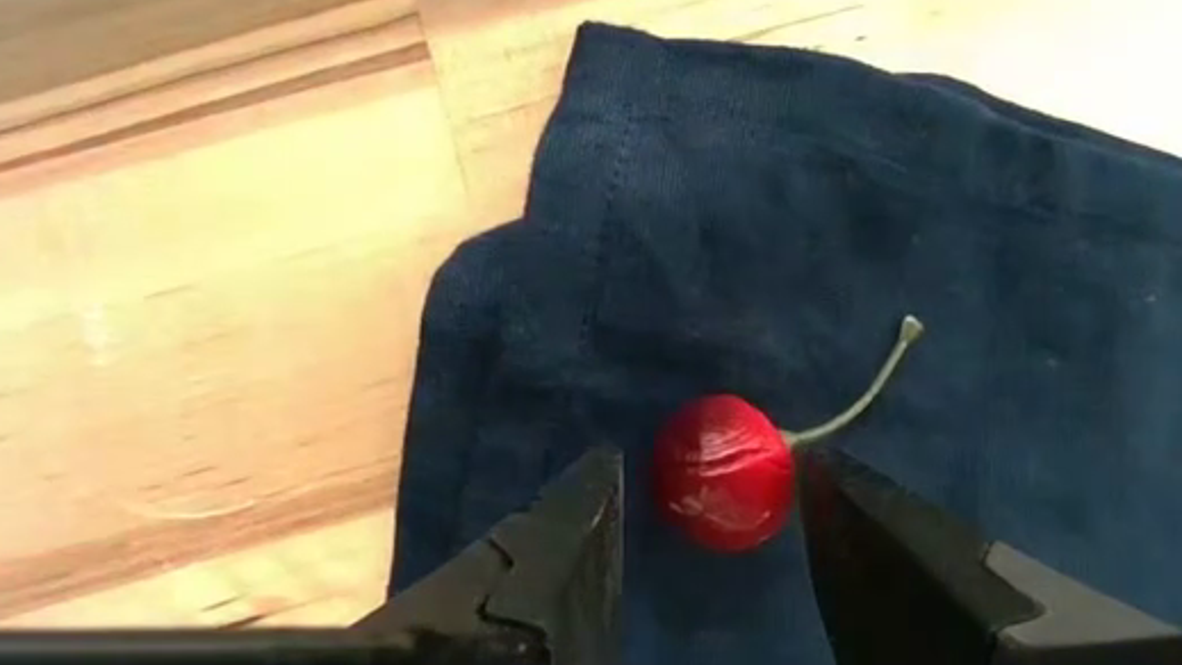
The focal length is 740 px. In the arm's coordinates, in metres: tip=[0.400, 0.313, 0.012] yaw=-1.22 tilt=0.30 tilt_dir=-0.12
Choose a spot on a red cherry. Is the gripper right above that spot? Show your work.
Red cherry: at (723, 468)
Where the gripper would land: (726, 484)
Offset right in the picture ≈ -0.001 m
Offset up in the picture ≈ 0.003 m
Picture right, in the arm's axes = (cos(yaw), sin(yaw)) = (cos(-1.22), sin(-1.22)) = (0.344, -0.939)
Picture up, in the arm's axes = (-sin(yaw), cos(yaw)) = (0.939, 0.344)
Move = offset right × picture right + offset up × picture up = -0.001 × (0.344, -0.939) + 0.003 × (0.939, 0.344) = (0.002, 0.002) m
Target = tip + move = (0.400, 0.313) + (0.002, 0.002) = (0.402, 0.315) m
Distance to move = √(0.002² + 0.002²) = 0.003 m
Lined up (within 0.02 m)? 0.003 < 0.02, so yes
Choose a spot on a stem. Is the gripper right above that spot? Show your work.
Stem: at (882, 381)
Where the gripper would land: (726, 484)
Offset right in the picture ≈ 0.028 m
Offset up in the picture ≈ 0.013 m
Picture right, in the arm's axes = (cos(yaw), sin(yaw)) = (cos(-1.22), sin(-1.22)) = (0.344, -0.939)
Picture up, in the arm's axes = (-sin(yaw), cos(yaw)) = (0.939, 0.344)
Move = offset right × picture right + offset up × picture up = 0.028 × (0.344, -0.939) + 0.013 × (0.939, 0.344) = (0.022, -0.022) m
Target = tip + move = (0.400, 0.313) + (0.022, -0.022) = (0.422, 0.291) m
Distance to move = √(0.022² + (-0.022)²) = 0.031 m
Lined up (within 0.02 m)? 0.031 ≥ 0.02, so no
